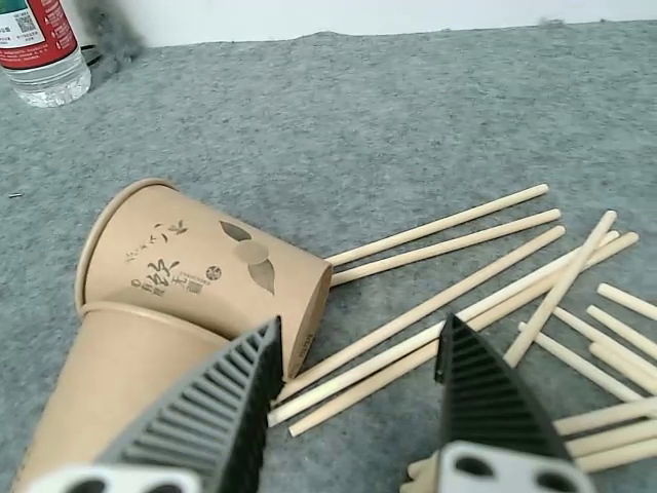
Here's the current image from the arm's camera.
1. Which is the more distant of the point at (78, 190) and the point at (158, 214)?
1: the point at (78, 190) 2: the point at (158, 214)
1
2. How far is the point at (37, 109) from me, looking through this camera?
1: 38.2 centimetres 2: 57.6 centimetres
1
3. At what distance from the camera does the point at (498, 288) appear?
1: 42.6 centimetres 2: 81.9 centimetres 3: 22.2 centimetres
3
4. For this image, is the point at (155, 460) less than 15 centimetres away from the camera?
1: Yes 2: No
1
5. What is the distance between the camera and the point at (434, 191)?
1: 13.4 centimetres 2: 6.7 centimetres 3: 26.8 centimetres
3
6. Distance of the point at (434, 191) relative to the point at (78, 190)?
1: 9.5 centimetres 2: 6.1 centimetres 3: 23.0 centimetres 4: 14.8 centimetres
3
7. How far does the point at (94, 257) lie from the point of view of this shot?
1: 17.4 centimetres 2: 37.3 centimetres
1
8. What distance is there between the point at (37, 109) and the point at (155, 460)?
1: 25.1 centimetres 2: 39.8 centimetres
2
